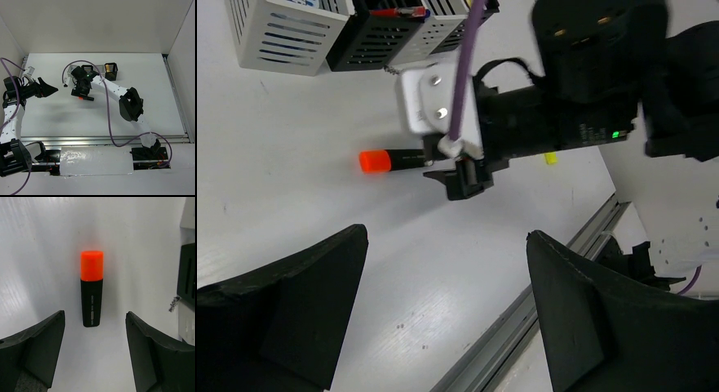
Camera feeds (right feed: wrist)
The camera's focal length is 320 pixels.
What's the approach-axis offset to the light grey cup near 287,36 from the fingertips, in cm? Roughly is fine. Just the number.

22

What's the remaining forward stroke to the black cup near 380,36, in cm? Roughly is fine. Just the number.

29

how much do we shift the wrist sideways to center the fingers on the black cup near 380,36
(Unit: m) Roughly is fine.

0.08 to the left

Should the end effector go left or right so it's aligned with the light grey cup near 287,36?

left

